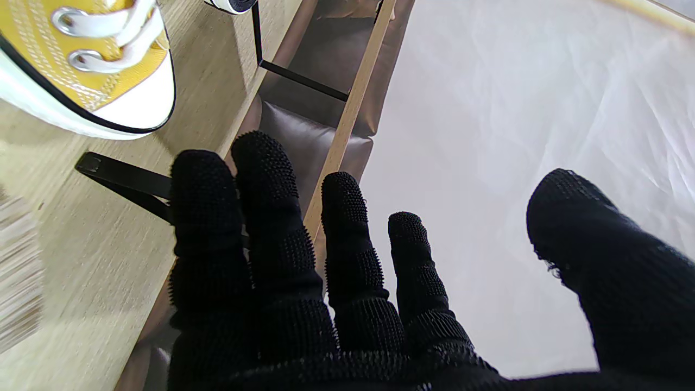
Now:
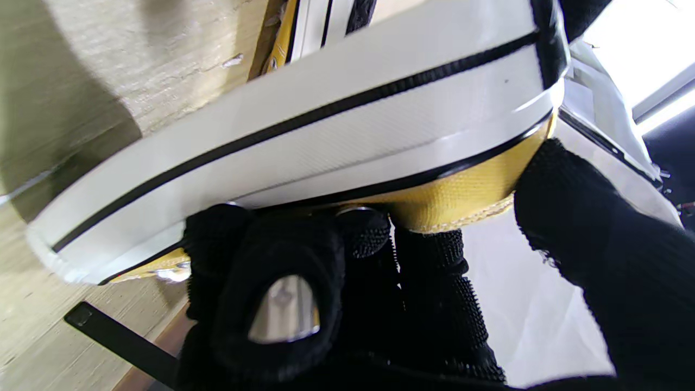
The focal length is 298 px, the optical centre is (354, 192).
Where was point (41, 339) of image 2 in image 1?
[62, 190]
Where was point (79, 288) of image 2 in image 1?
[72, 134]
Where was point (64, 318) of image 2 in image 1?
[75, 169]
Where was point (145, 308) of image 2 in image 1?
hidden
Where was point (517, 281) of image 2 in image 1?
[539, 105]
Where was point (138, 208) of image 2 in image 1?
out of view
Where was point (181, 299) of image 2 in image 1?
hidden
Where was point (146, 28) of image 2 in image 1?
out of view
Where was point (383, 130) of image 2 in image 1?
out of view
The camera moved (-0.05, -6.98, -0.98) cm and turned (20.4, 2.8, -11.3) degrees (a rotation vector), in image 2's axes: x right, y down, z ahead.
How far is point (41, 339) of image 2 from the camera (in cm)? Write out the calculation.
Match in image 1: (62, 190)
Lens distortion: too large to triangulate
Depth by eye: about 18.9 cm
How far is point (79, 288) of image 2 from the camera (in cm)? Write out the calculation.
Match in image 1: (72, 134)
Lens distortion: small
Corrected for the turn = (72, 134) rotated by (-20.4, -2.8, 11.3) degrees = (62, 184)
Parallax in y = 184 - 288 = -104 px
Pixels from centre = 184 - 192 = -8 px
Depth = (focal length * move down - pixels from centre * move ahead) / parallax = (298 * (-6.98) - (-8) * (-0.98)) / (-104) = (-2080.04 - 7.84) / (-104) = -2087.88 / (-104) = 20.1 cm
